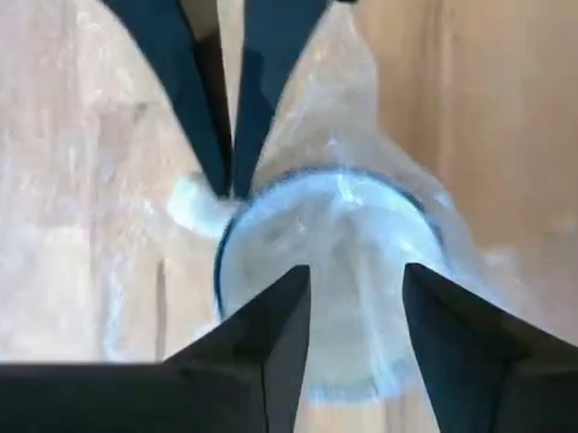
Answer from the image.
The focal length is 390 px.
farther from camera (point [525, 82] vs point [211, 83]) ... point [525, 82]
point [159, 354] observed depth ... 0.26 meters
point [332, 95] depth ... 0.24 meters
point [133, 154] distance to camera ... 0.25 meters
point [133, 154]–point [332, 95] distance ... 0.13 meters
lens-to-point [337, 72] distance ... 0.24 meters
